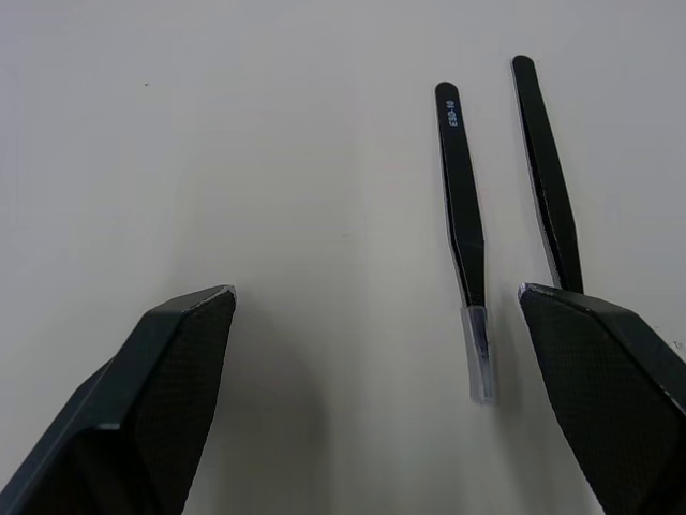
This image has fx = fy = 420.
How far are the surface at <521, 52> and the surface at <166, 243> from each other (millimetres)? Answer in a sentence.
Between the surface at <521, 52> and the surface at <166, 243>, the distance is 145 millimetres.

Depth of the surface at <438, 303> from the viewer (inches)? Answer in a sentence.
The estimated depth of the surface at <438, 303> from the camera is 4.2 inches.

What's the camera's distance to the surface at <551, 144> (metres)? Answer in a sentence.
The surface at <551, 144> sits 0.133 metres from the camera.

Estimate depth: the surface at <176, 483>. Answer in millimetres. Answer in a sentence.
The surface at <176, 483> lies at roughly 68 millimetres from the camera.

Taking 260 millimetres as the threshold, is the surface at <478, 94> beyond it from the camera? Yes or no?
No.

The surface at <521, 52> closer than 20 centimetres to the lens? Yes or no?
Yes.

